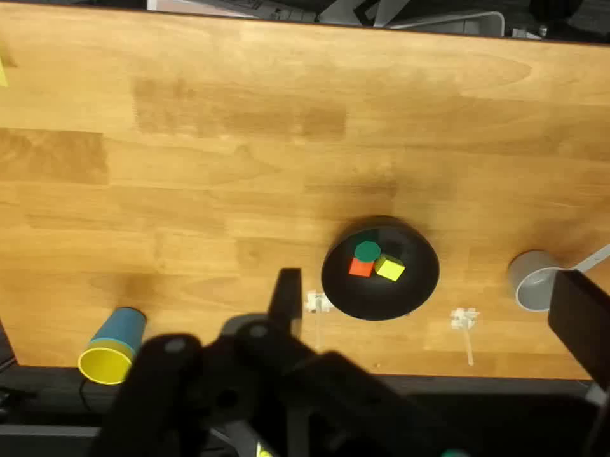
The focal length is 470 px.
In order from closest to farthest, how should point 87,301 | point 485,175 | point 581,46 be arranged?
point 581,46
point 485,175
point 87,301

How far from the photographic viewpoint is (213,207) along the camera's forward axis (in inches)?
27.05

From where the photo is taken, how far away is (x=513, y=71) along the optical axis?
57.0 cm

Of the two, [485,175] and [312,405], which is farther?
[485,175]

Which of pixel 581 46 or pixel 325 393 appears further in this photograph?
pixel 581 46

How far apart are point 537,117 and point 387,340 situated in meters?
0.439

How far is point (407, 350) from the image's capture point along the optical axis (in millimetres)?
827

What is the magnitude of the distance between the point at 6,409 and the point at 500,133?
2407 millimetres

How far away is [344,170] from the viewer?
0.648 metres

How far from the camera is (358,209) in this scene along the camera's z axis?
679 mm

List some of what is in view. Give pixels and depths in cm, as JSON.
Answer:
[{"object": "bowl", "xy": [387, 301], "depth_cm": 73.7}, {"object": "table", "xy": [196, 184], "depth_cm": 66.8}]

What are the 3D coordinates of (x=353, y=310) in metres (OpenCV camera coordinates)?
(0.075, 0.126, 0.714)

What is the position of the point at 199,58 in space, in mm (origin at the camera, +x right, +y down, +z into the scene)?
(-127, -207, 579)

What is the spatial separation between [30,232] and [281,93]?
0.435 metres

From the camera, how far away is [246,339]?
112 millimetres

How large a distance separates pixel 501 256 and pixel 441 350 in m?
0.216

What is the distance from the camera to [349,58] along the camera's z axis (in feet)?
1.874

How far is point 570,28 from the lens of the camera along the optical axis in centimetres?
131.8
